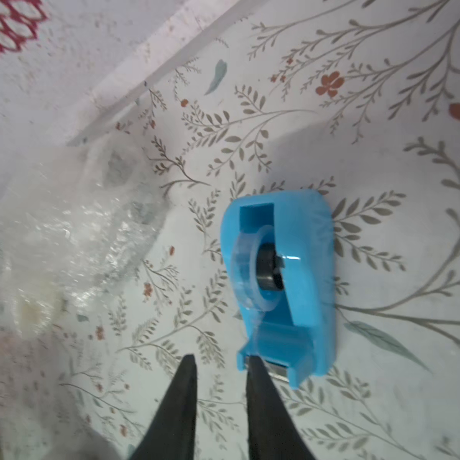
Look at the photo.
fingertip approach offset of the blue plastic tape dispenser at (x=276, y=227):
0.054 m
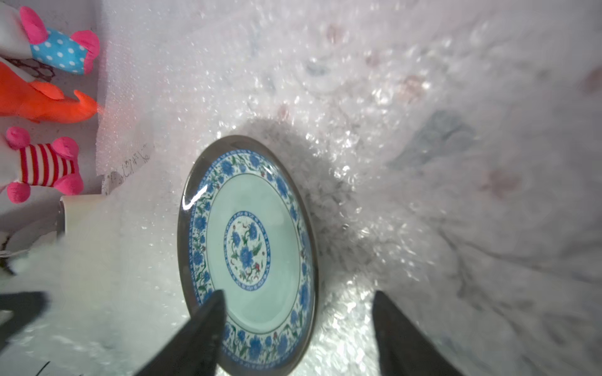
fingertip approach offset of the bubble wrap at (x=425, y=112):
0.034 m
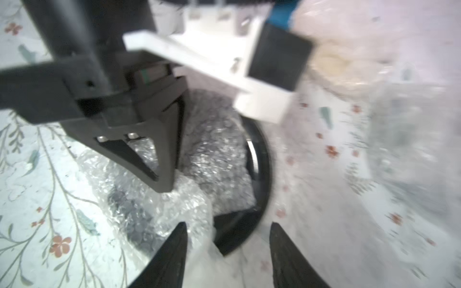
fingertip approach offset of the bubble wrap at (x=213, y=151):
0.093 m
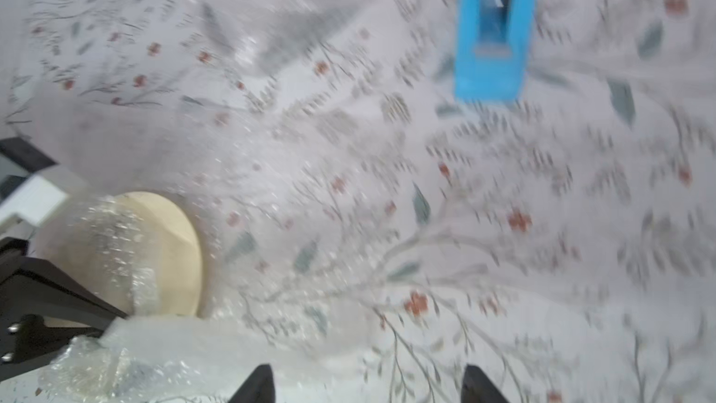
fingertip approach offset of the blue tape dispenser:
0.200 m
